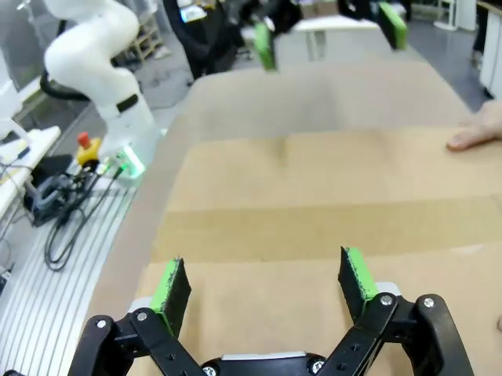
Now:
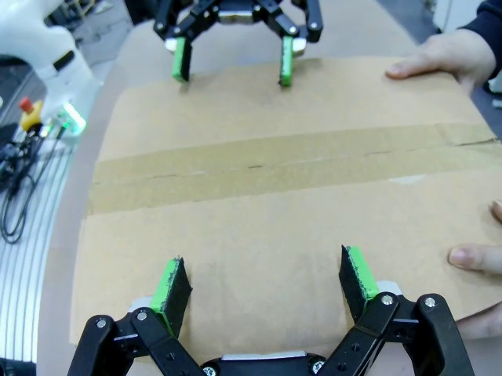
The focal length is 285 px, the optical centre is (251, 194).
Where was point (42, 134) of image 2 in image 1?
[98, 171]
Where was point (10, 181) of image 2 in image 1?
[60, 211]
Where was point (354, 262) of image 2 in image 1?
on the gripper
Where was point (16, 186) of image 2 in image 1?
[65, 217]
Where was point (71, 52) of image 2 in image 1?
[135, 96]
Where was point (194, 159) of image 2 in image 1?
[263, 221]
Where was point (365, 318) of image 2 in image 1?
on the gripper
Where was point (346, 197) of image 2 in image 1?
[408, 267]
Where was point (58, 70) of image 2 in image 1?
[121, 111]
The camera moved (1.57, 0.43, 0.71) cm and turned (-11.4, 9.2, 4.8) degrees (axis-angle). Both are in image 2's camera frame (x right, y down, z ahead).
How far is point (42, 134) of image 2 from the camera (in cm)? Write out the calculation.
In image 1: (98, 171)
Lens distortion: too large to triangulate
Estimated depth ≈ 53.4 cm
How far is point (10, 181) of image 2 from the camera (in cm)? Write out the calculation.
In image 1: (60, 211)
Lens distortion: too large to triangulate
Estimated depth ≈ 54.0 cm
